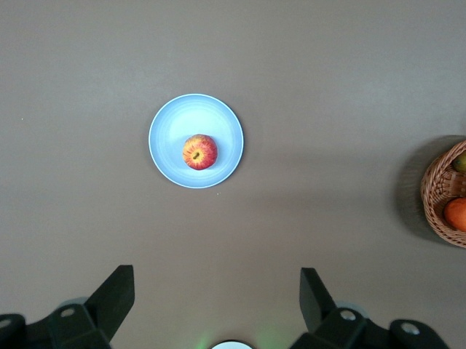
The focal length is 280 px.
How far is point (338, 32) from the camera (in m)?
0.575
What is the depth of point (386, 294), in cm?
69.1
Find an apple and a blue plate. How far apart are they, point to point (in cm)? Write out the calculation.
Apple: pixel (199, 149), depth ≈ 55.7 cm
Blue plate: pixel (188, 115), depth ≈ 60.0 cm
Offset across the image ≈ 8.1 cm
Depth offset = 60.0 - 55.7 = 4.3 cm
Distance = sqrt(offset across the image^2 + depth offset^2) = sqrt(8.1^2 + 4.3^2) = 9.2 cm
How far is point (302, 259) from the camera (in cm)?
67.3
